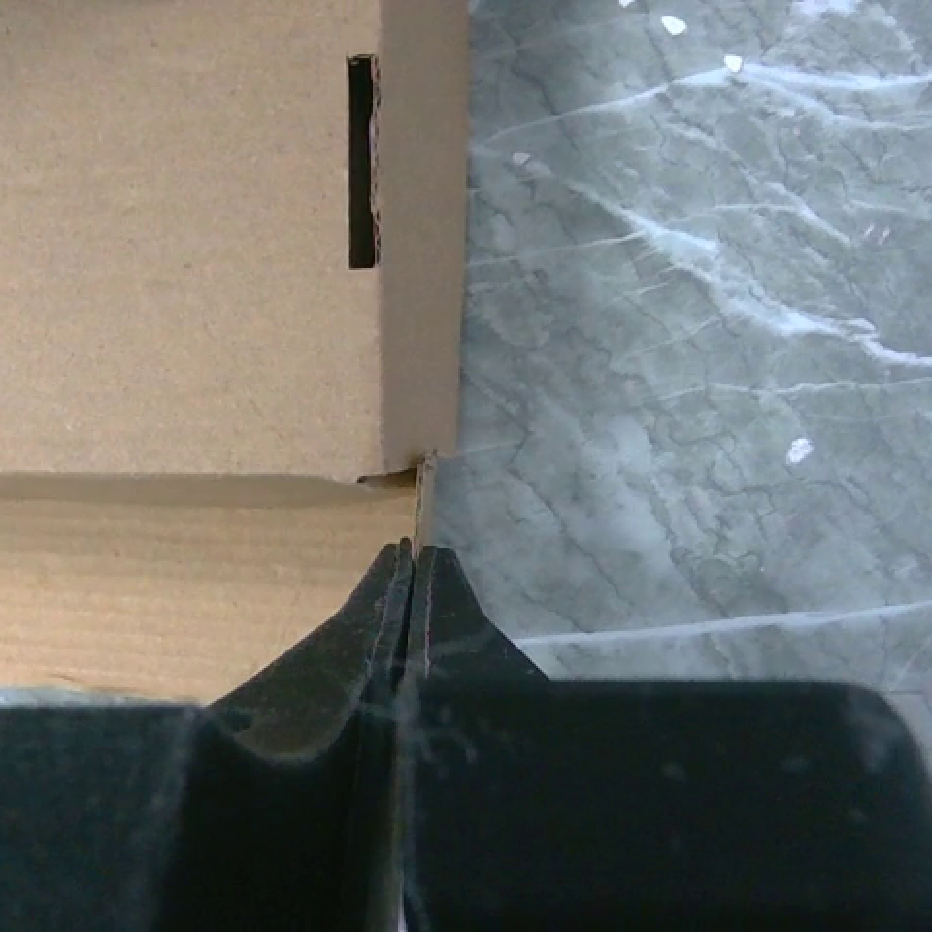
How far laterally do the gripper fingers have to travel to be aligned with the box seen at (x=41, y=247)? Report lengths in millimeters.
59 millimeters left
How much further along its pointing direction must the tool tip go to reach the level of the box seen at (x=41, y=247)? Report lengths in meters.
0.027 meters
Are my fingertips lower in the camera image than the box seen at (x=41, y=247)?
yes
